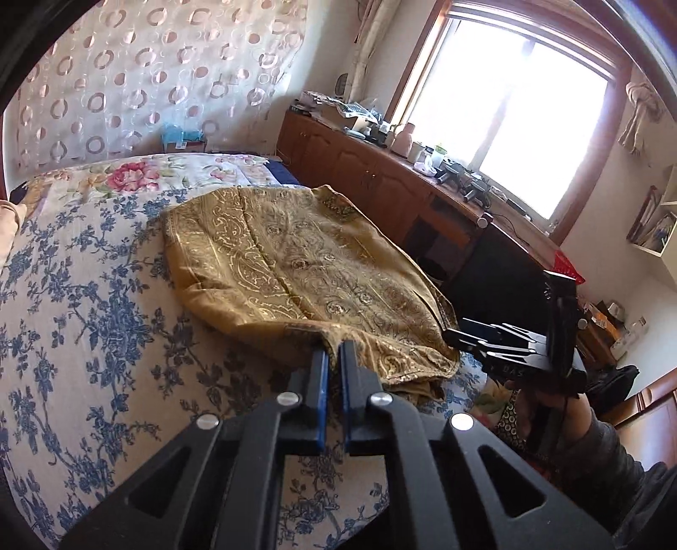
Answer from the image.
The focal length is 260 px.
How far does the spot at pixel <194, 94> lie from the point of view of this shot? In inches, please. Depth: 51.7 inches.
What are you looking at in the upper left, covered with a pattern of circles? A curtain
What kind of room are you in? A bedroom
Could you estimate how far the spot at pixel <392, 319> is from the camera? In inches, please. Roughly 10.7 inches.
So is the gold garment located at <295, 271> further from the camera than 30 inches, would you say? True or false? False.
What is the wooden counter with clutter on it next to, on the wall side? A bright window
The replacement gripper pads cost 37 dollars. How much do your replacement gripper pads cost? They cost 37 dollars.
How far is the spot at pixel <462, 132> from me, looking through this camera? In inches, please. Estimated at 56.1 inches.
